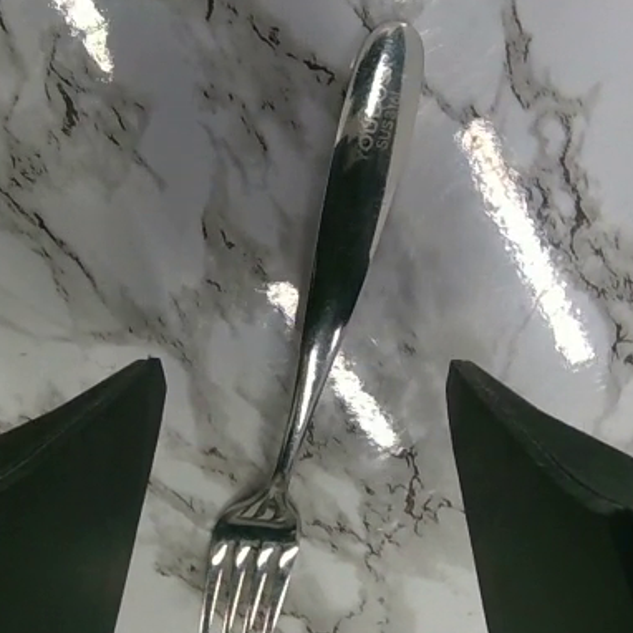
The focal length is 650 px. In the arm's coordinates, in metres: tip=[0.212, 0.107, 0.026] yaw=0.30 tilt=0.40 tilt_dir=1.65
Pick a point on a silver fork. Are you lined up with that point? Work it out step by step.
Silver fork: at (254, 536)
Where the gripper would land: (301, 359)
Error right in the picture ≈ -0.015 m
Error up in the picture ≈ -0.065 m
Picture right, in the arm's axes = (cos(yaw), sin(yaw)) = (cos(0.30), sin(0.30)) = (0.955, 0.296)
Picture up, in the arm's axes = (-sin(yaw), cos(yaw)) = (-0.296, 0.955)
Move = error right × picture right + error up × picture up = -0.015 × (0.955, 0.296) + (-0.065) × (-0.296, 0.955) = (0.005, -0.067) m
New position = tip + move = (0.212, 0.107) + (0.005, -0.067) = (0.217, 0.040) m
Length of the move = √(0.005² + (-0.067)²) = 0.067 m
Lined up (within 0.02 m)? 0.067 ≥ 0.02, so no
